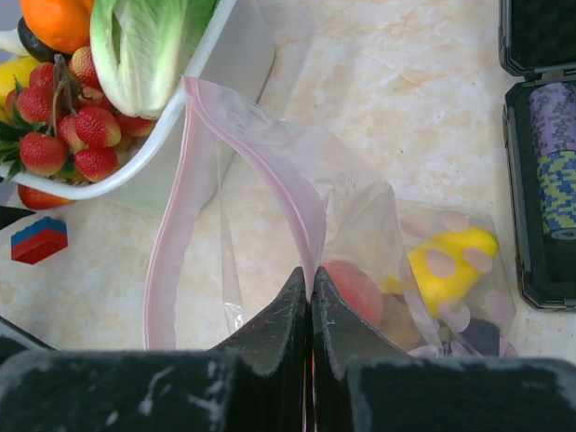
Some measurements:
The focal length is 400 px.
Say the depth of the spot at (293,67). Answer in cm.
54.3
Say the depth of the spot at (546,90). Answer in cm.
33.4
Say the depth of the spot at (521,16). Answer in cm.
35.3
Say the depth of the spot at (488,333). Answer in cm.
31.4
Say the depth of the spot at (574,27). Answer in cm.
34.7
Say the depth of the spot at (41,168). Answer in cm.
38.9
